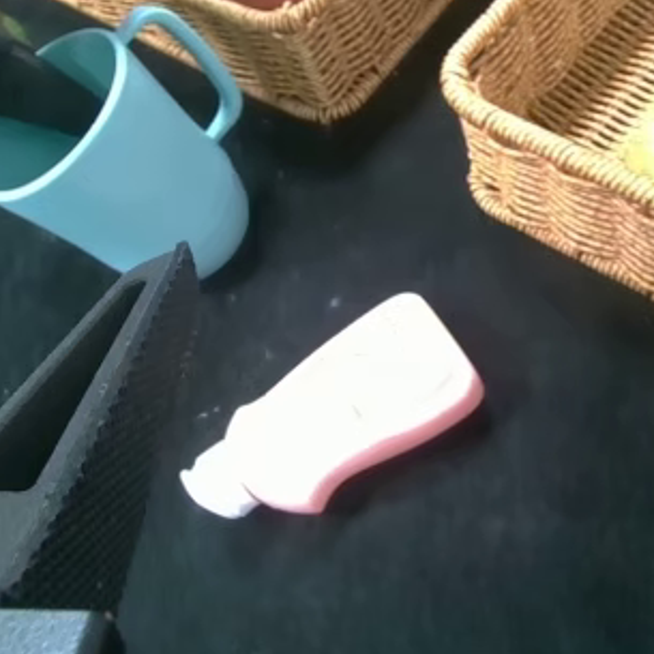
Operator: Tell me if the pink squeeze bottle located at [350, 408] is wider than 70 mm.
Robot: nope
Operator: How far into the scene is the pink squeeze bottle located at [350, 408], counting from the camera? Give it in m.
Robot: 0.255 m
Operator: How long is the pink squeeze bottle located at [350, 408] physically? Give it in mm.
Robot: 113 mm
